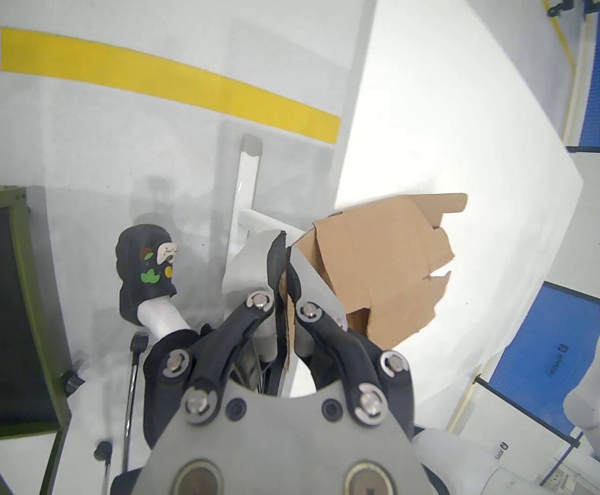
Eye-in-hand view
By what amount is the spot at pixel [501, 402] deeper than the spot at pixel [213, 299]? (in mm)
1804

Where in the image do you see the carton, and how far from the camera (in mm)?
[383, 266], 184 millimeters

